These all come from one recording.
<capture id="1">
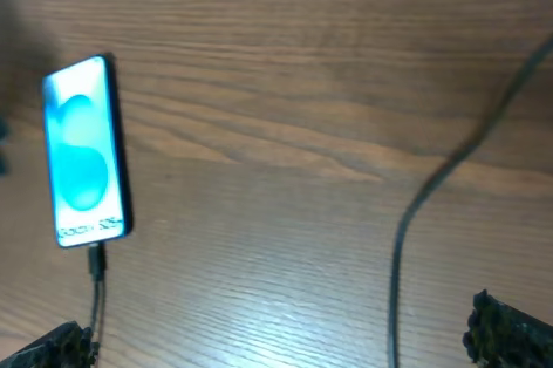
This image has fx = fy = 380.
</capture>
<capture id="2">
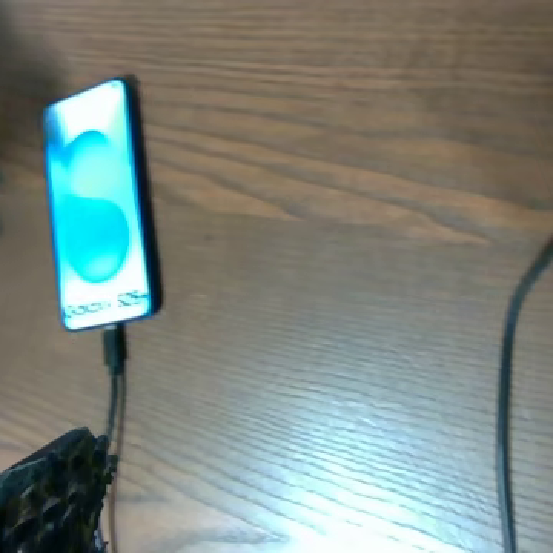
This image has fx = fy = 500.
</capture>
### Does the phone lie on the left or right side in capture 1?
left

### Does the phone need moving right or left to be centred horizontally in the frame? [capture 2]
right

